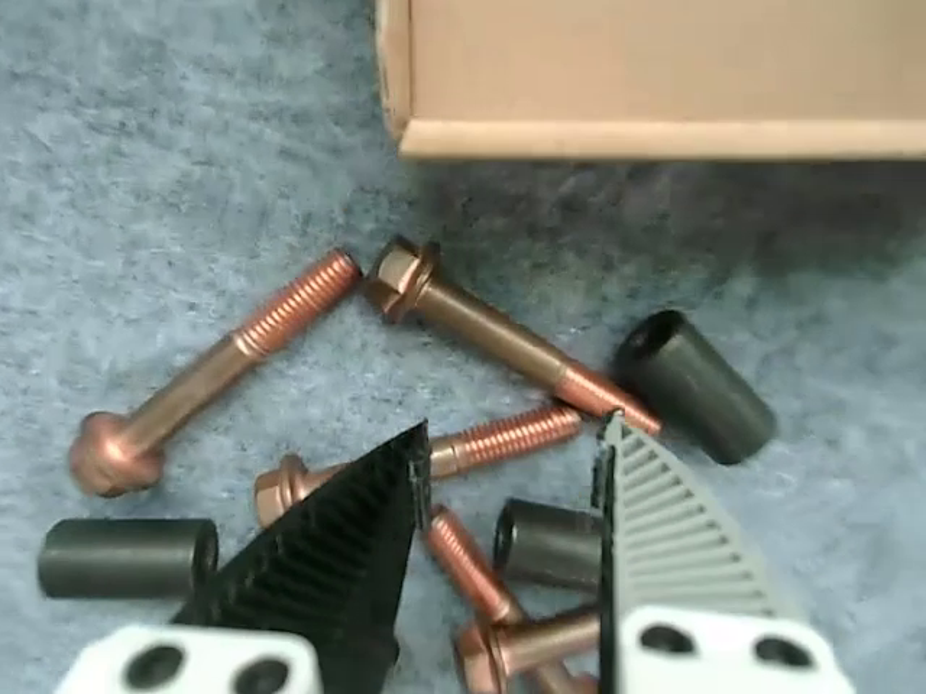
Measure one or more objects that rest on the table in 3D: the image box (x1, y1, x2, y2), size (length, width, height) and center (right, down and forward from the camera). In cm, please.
1. black cylindrical sleeve: [616, 309, 777, 466], [3.6, 1.8, 1.5], [5.0, 0.9, 14.6] cm
2. black cylindrical sleeve: [38, 519, 218, 599], [3.6, 1.6, 1.5], [-7.6, 4.7, 15.1] cm
3. black cylindrical sleeve: [493, 499, 602, 593], [2.4, 1.6, 1.5], [2.0, 4.4, 15.4] cm

